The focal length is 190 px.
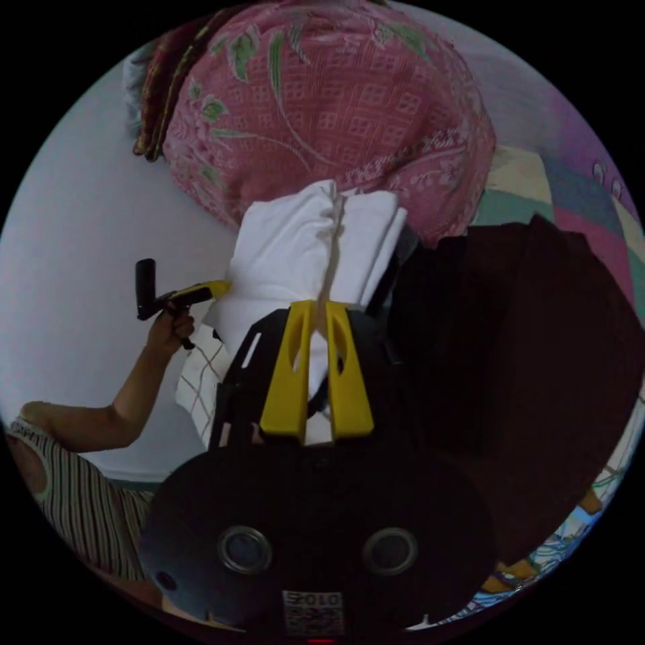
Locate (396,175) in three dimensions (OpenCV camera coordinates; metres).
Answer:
(0.153, -0.324, 0.300)

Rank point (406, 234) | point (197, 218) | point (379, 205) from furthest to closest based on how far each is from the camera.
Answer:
point (197, 218) > point (406, 234) > point (379, 205)

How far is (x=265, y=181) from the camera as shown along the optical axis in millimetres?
470

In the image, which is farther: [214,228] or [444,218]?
[214,228]

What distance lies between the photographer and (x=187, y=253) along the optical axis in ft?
3.046

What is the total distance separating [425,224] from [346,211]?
0.256m

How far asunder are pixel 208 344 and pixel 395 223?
1329 mm

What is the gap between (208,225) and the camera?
3.100ft

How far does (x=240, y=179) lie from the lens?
472 millimetres

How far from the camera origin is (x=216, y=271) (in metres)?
1.116

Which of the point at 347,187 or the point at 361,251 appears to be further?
the point at 347,187

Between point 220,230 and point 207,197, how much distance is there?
292 millimetres

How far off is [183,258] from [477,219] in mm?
1452

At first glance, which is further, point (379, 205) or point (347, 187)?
point (347, 187)

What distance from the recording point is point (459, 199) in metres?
0.320

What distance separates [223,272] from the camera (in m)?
1.161

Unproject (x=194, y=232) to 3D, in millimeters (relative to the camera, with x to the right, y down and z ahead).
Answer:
(-791, -595, 902)

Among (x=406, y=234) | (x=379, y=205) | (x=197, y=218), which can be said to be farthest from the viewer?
(x=197, y=218)

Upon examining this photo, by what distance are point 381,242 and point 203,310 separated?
4.336 ft

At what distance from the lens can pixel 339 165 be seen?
332 millimetres

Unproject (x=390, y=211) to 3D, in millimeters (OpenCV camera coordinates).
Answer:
(87, -155, 210)

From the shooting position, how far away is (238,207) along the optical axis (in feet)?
2.353

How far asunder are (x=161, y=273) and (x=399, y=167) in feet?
4.132
